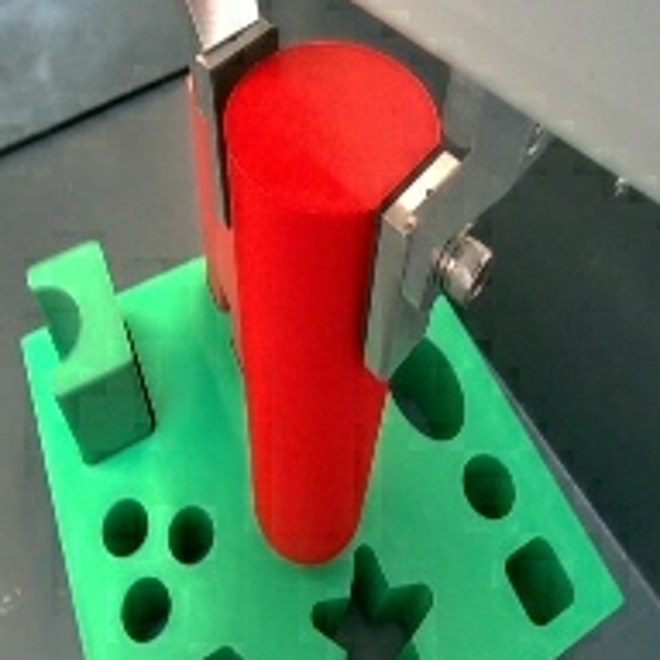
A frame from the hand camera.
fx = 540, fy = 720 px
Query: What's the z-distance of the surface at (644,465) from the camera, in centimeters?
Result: 30.1 cm
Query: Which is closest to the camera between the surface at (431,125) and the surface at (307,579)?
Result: The surface at (431,125)
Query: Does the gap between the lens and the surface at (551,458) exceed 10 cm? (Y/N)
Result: Y
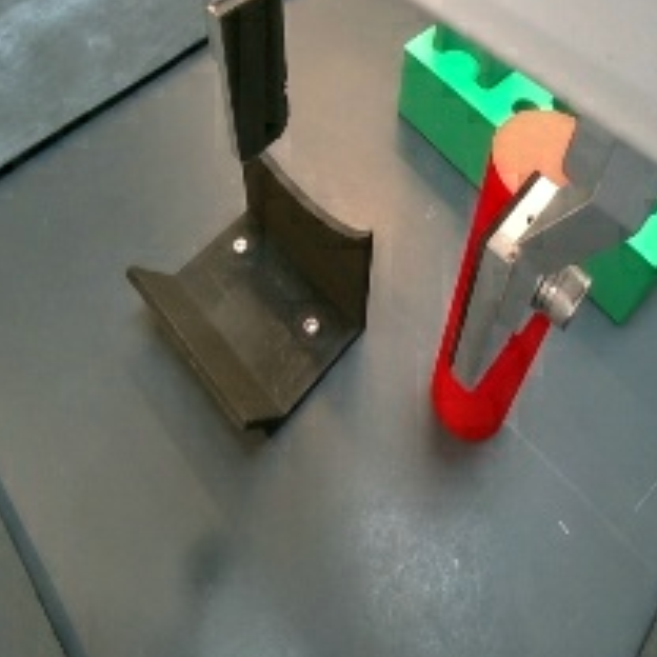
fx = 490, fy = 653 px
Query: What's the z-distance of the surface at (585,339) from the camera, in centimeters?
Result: 34.0 cm
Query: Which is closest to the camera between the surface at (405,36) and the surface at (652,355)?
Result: The surface at (652,355)
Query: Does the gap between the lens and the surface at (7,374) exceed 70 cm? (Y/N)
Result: N
